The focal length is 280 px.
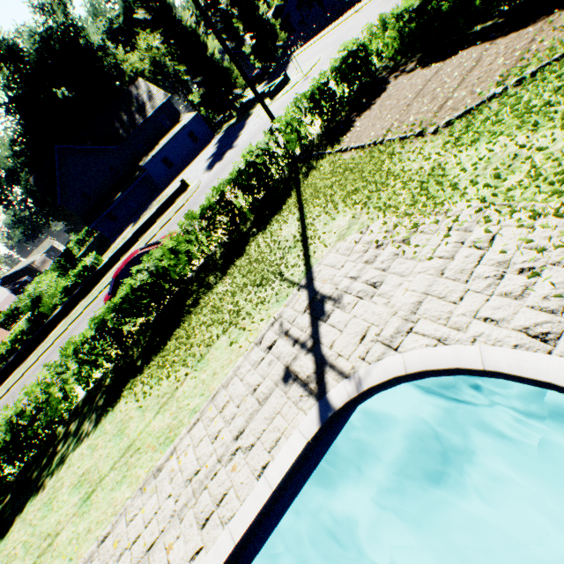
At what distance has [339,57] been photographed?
11328 mm

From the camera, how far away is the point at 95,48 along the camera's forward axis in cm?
4081

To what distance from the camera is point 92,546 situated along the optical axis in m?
5.59

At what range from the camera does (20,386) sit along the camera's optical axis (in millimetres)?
17594

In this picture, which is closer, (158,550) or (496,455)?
(158,550)

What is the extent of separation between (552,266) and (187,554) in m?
6.69

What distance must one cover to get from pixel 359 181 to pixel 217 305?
546 cm

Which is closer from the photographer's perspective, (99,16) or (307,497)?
(307,497)

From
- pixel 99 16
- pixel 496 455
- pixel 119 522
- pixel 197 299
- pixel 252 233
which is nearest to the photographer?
pixel 496 455

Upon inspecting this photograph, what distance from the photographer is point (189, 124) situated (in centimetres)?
3722

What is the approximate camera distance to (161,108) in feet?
129

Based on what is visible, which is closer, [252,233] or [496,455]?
[496,455]

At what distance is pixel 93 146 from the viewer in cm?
3616

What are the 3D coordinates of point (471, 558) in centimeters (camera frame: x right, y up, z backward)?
(307, -446, -455)

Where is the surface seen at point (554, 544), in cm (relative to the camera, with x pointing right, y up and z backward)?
(401, -385, -414)

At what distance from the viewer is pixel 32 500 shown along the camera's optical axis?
26.7ft

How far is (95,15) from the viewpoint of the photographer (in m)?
62.8

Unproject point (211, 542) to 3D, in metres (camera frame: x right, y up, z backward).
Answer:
(-1.06, -3.88, -4.21)

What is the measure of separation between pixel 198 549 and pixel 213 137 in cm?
4285

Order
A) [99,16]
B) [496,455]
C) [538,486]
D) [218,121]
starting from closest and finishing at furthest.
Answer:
[538,486] < [496,455] < [218,121] < [99,16]

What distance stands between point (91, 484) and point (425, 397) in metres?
7.99

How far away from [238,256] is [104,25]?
8370 cm

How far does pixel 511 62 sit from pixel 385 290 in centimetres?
726
